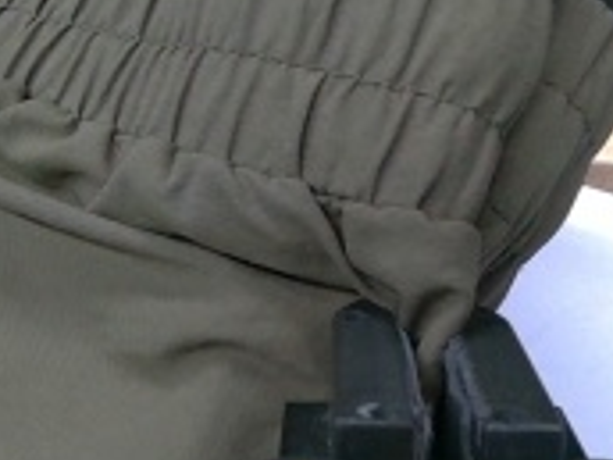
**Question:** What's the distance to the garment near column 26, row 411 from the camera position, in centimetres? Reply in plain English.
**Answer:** In camera coordinates, the garment near column 26, row 411 has a depth of 11.6 cm.

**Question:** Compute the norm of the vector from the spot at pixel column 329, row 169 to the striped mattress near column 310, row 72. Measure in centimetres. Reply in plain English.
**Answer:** The camera can't see the striped mattress from here.

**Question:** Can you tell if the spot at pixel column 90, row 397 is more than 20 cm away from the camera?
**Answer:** Nope

